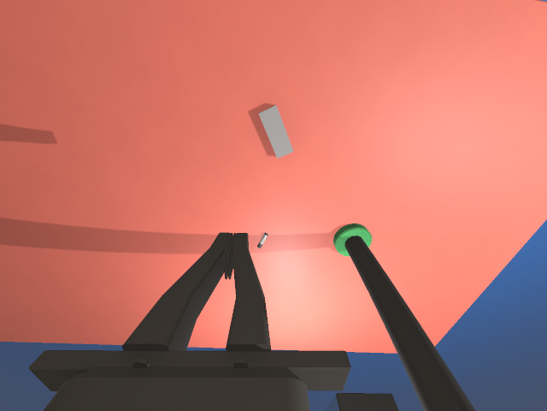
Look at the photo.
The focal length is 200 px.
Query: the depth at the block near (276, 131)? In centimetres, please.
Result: Roughly 35.7 cm.
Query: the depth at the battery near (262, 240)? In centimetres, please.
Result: Roughly 48.1 cm.
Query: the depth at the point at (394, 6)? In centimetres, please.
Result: Roughly 29.7 cm.
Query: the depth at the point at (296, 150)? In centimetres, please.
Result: Roughly 39.3 cm.
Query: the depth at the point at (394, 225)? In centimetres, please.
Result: Roughly 48.4 cm.
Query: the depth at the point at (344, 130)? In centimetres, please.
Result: Roughly 37.8 cm.
